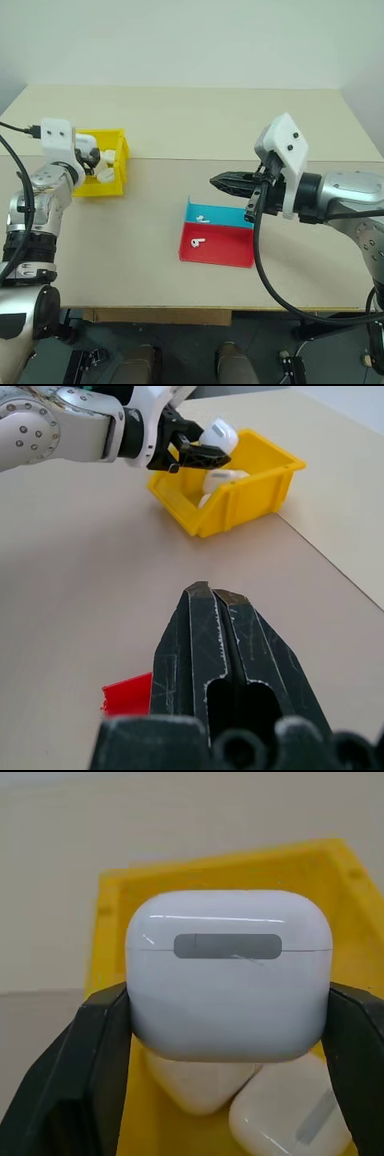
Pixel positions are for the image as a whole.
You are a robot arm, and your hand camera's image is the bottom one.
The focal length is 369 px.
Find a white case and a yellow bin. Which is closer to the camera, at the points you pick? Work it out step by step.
White case: at (228, 973), depth ≈ 8.5 cm
Yellow bin: at (375, 917), depth ≈ 13.5 cm
Compare the depths: 8.5 < 13.5
Answer: white case
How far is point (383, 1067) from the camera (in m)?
0.07
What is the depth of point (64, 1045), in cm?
6.8
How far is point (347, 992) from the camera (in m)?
0.09
